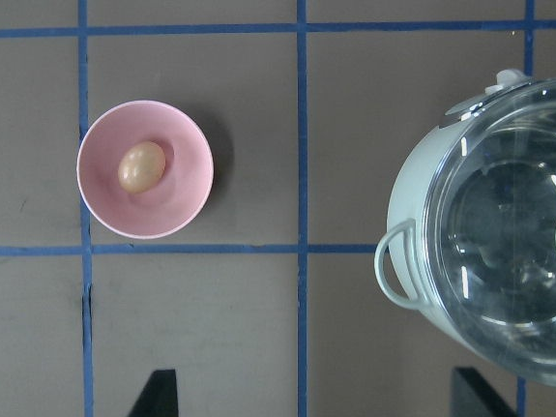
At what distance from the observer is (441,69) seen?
18.95 inches

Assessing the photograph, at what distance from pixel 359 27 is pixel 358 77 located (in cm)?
5.4

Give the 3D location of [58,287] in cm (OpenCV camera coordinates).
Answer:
(-24.5, 8.9, 49.8)

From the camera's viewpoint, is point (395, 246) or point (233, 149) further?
point (233, 149)

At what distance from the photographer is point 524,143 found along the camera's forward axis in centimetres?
41.6

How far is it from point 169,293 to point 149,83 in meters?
0.232

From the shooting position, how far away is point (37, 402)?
50.1 centimetres

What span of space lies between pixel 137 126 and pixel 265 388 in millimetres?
314

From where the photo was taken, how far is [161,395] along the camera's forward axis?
12.7 centimetres

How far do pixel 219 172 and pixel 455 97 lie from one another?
0.875 feet

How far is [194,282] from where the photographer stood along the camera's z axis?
0.493m

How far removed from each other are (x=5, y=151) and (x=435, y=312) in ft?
1.563

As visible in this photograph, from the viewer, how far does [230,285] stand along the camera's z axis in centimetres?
49.2

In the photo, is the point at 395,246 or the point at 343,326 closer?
the point at 395,246

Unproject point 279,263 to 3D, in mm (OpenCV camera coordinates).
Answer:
(2, 61, 490)

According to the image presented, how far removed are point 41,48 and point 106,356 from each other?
0.348 metres

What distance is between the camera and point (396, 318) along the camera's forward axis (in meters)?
0.487

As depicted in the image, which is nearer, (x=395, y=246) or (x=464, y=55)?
(x=395, y=246)

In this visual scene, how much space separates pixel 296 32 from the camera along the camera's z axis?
0.485 meters

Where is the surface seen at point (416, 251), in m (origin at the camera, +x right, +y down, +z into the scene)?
(0.114, 0.035, 0.369)

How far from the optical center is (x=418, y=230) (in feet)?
1.200
